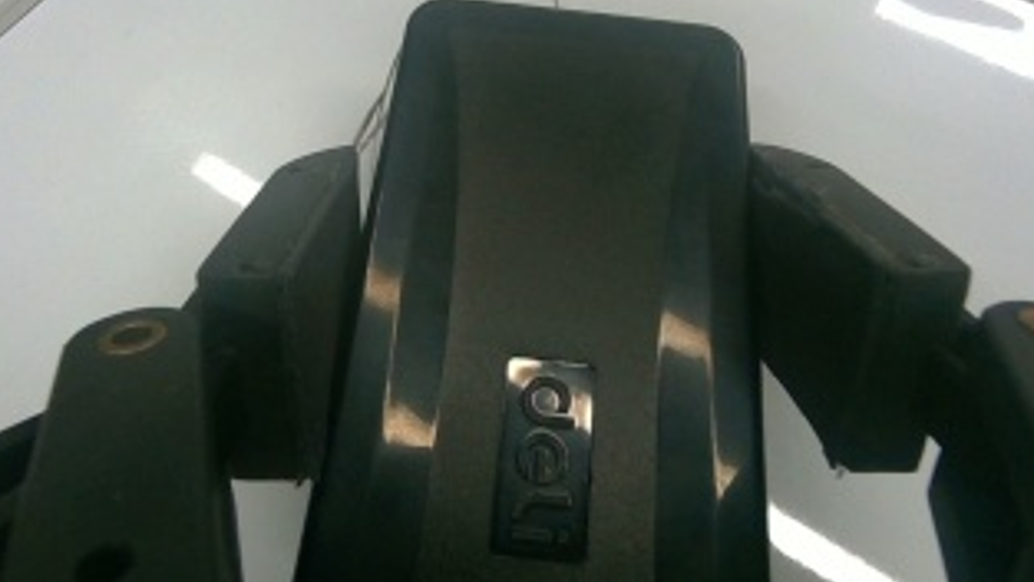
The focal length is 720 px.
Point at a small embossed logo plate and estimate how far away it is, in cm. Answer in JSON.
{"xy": [550, 385], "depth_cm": 7.7}
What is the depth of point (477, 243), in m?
0.083
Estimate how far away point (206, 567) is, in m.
0.045
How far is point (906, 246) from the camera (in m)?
0.070
